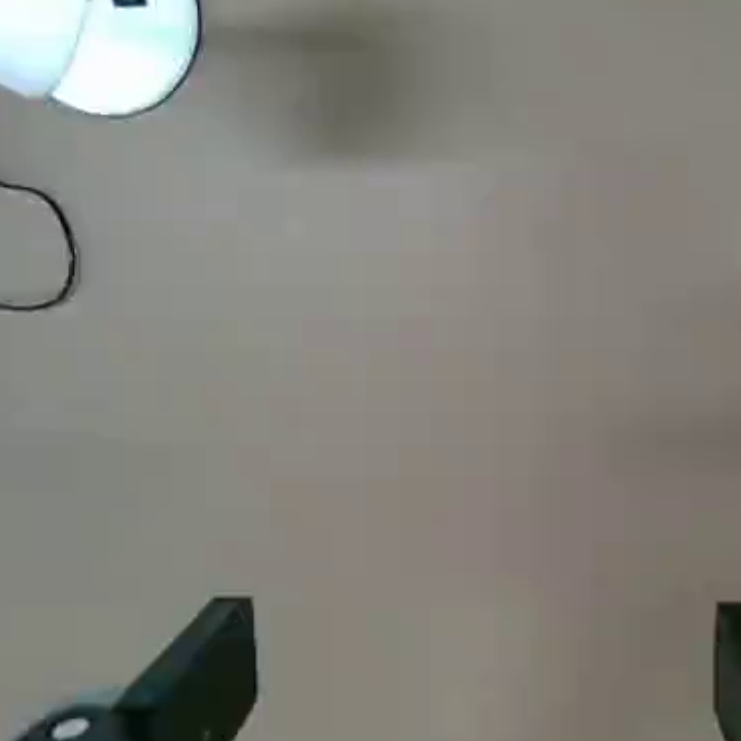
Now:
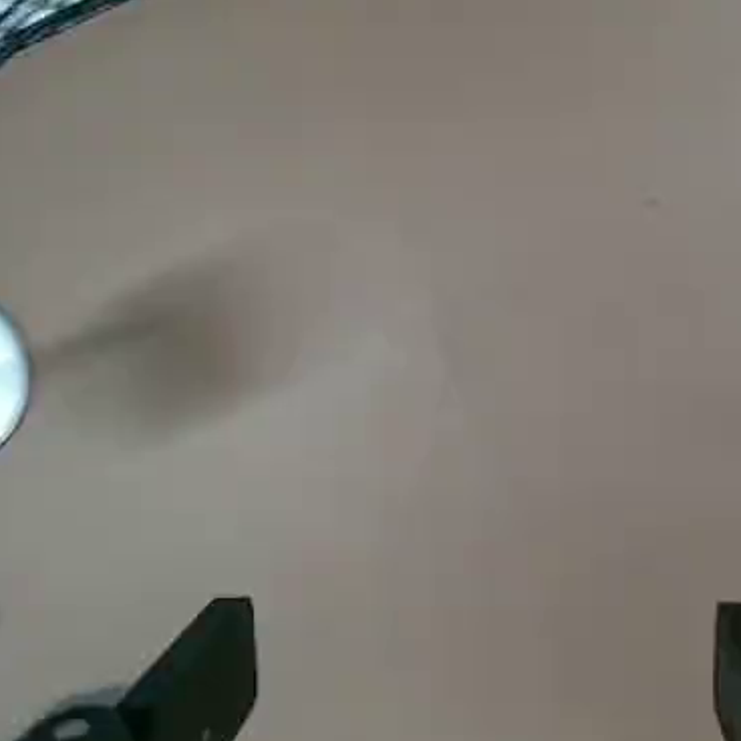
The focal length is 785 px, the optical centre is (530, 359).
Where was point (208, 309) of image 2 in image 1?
[415, 49]
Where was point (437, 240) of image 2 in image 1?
[678, 68]
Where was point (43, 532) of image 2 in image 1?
[159, 218]
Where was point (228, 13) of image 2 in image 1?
out of view
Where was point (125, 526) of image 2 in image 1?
[249, 241]
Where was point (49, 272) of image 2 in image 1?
out of view
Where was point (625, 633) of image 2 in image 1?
[705, 510]
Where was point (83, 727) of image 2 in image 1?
on the gripper
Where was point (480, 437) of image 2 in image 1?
[642, 280]
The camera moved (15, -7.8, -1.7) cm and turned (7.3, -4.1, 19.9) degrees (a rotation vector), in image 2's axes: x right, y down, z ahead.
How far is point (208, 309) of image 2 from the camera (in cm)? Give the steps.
Match in image 1: (415, 49)
Lens distortion: small
Corrected for the turn = (415, 49) rotated by (-7.3, 4.1, -19.9) degrees = (397, 205)
Parallax in x = 397 - 208 = 189 px
Pixels from centre = 397 - 530 = -133 px
Depth = (focal length * move right - pixels from centre * move ahead) / parallax = (785 * 15 - (-133) * (-1.7)) / 189 = (11775 - 226.1) / 189 = 11548.9 / 189 = 61.1 cm
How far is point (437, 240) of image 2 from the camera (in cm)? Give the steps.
Match in image 1: (678, 68)
Lens distortion: small
Corrected for the turn = (678, 68) rotated by (-7.3, 4.1, -19.9) degrees = (640, 132)
Parallax in x = 640 - 437 = 203 px
Pixels from centre = 640 - 530 = 110 px
Depth = (focal length * move right - pixels from centre * move ahead) / parallax = (785 * 15 - 110 * (-1.7)) / 203 = (11775 - (-187)) / 203 = 11962 / 203 = 58.9 cm
